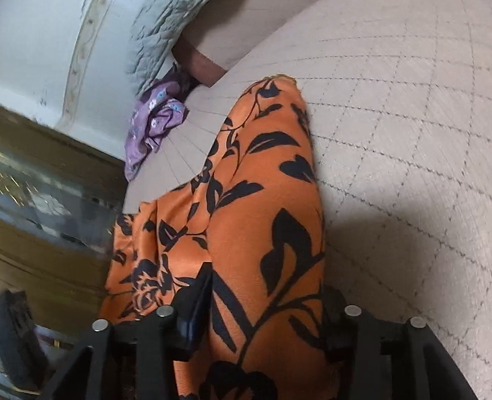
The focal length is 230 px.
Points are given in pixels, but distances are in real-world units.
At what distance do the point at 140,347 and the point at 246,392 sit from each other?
0.039 meters

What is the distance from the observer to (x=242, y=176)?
0.118 metres

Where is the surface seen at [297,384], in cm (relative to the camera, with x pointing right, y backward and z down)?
(1.8, -5.9, 6.5)

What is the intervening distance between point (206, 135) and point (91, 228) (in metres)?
1.002

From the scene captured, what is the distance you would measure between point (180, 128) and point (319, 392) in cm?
58.8

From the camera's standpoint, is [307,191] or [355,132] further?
[355,132]

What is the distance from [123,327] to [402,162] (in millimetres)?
168

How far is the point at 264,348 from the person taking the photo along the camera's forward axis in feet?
0.218

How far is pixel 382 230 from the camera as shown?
11.0cm

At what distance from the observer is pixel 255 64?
36.1 centimetres

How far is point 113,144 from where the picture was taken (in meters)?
1.186

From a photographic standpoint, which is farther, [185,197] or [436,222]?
[185,197]

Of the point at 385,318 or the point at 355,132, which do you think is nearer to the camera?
the point at 385,318

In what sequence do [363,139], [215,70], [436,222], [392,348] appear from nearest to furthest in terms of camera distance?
[392,348]
[436,222]
[363,139]
[215,70]

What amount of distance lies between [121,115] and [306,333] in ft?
4.222

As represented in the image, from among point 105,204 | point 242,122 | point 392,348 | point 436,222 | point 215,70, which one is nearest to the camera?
point 392,348

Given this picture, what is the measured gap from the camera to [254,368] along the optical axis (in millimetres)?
63

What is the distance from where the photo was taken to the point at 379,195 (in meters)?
0.119

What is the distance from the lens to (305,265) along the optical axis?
8.6cm

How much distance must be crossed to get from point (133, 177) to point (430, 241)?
85.7cm

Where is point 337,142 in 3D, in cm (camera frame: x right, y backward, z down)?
(6.9, -16.0, -4.5)

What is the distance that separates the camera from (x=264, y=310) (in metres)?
0.074

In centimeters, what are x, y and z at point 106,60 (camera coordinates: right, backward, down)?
(-63.0, -72.8, -62.6)
